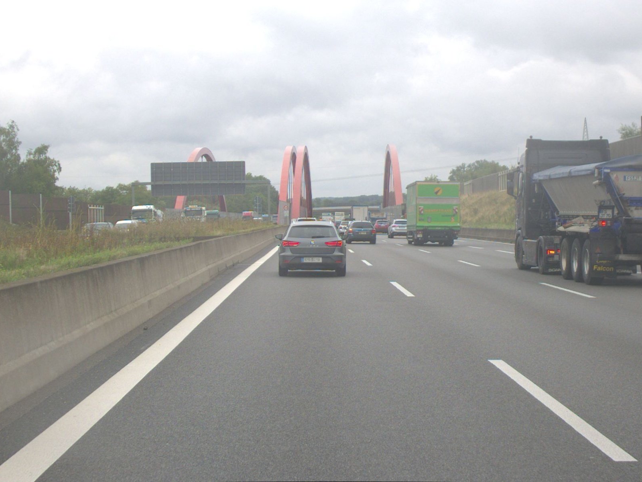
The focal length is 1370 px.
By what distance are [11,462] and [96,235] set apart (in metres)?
18.0

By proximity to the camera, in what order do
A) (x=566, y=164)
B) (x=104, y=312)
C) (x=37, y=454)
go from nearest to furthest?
(x=37, y=454) → (x=104, y=312) → (x=566, y=164)

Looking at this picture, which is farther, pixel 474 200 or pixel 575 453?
pixel 474 200

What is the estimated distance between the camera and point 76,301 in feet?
46.3

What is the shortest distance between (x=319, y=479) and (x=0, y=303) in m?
3.91

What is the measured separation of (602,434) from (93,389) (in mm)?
4587

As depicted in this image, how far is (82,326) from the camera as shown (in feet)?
46.4

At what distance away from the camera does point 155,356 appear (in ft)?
48.9

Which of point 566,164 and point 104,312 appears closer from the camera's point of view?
point 104,312

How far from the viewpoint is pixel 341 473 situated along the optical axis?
8099 mm

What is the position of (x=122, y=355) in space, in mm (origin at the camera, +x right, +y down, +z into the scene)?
(-2200, 1262, 15237)

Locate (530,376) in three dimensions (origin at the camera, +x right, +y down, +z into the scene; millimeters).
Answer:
(2003, 1291, 13157)

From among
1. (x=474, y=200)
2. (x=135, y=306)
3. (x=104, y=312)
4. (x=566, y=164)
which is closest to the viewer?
(x=104, y=312)

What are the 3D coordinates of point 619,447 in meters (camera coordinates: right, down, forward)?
(2.00, 1.37, 9.18)

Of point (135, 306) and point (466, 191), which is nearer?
point (135, 306)

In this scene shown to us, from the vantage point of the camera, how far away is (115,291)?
1663 cm

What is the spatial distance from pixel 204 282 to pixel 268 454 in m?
19.3

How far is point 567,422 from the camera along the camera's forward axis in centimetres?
1025

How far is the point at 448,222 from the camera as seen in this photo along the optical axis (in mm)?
78459

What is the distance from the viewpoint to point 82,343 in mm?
13856

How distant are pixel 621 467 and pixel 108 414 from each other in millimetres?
4146

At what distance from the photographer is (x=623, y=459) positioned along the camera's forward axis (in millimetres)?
8753

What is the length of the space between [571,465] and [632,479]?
0.52 m
